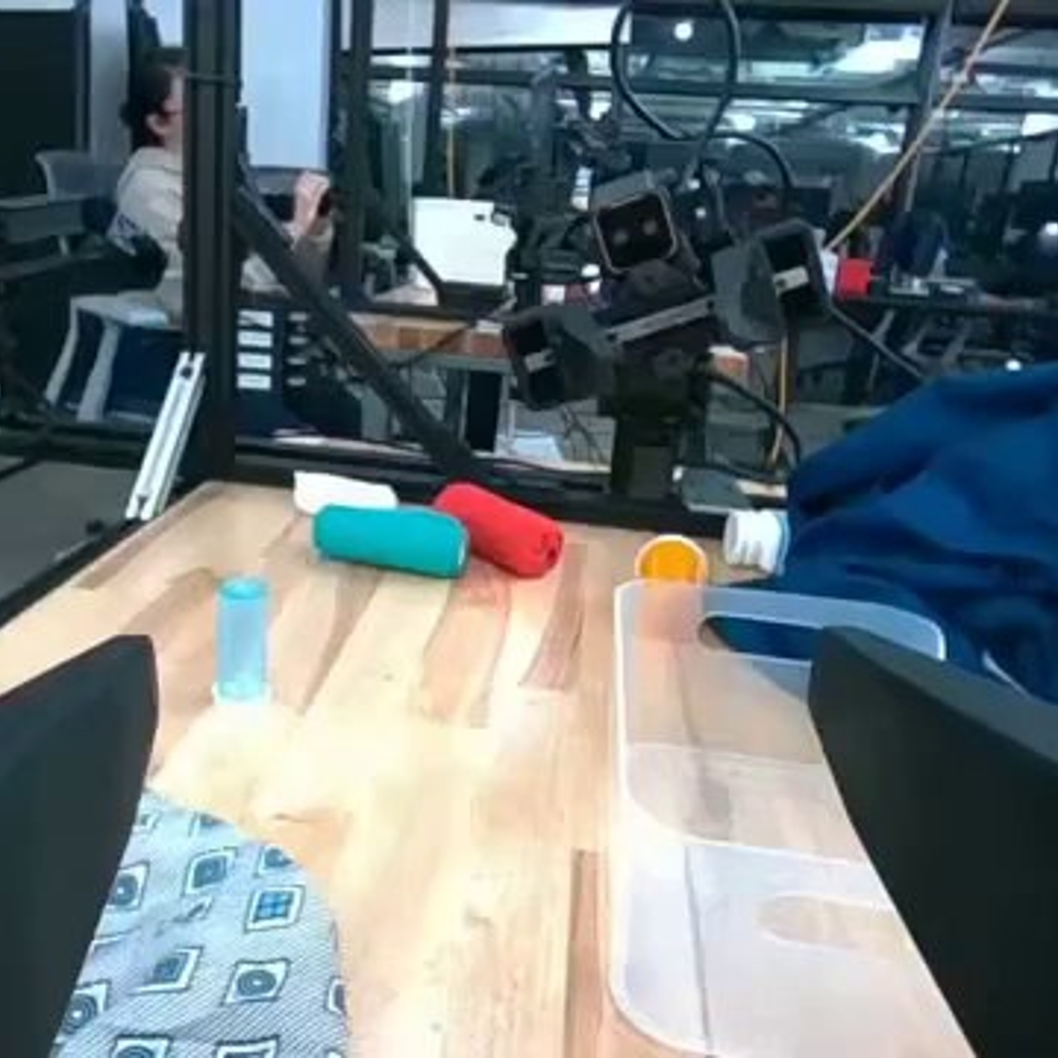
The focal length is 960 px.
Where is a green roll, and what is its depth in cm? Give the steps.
Position in the image: (407, 539)
Opposite edges: (315, 523), (469, 549)
Size in pixels = √((469 - 315)² + (549 - 523)²) = 156 px
Physical size ≈ 10.6 cm
Distance from the camera = focal length × physical size / size in pixels = 960 × 10.6 / 156 = 65.2 cm
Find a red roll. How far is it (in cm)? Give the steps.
Position in the image: (518, 539)
Opposite edges: (439, 500), (558, 559)
Size in pixels = √((558 - 439)² + (559 - 500)²) = 133 px
Physical size ≈ 9.3 cm
Distance from the camera = focal length × physical size / size in pixels = 960 × 9.3 / 133 = 67.1 cm
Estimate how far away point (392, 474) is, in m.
0.81
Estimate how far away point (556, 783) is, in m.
0.44
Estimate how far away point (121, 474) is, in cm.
85.0
